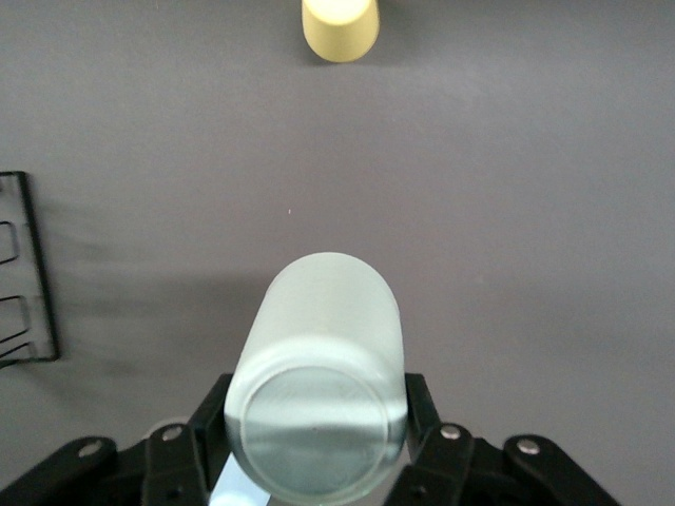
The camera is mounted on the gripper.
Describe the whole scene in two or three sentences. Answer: A black two-fingered gripper reaches in from the bottom of the view, with a pale, whitish-green cup between its fingers. Beyond it is a plain grey surface, with a yellow cup-like object partly cut off at the top. Part of a black wire rack or frame shows at the left edge.
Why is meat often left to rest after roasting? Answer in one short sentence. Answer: Resting helps the meat keep its juices when it is cut.
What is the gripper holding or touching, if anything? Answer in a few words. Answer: A pale whitish-green cup
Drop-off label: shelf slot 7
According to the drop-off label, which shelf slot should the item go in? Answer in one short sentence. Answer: The item should go in shelf slot 7.
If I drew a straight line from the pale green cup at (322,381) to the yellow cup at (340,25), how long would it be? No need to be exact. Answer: 31 centimeters
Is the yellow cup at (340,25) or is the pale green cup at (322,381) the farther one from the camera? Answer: the yellow cup
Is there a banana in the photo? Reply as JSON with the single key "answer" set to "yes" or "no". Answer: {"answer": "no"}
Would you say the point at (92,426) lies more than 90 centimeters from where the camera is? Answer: no
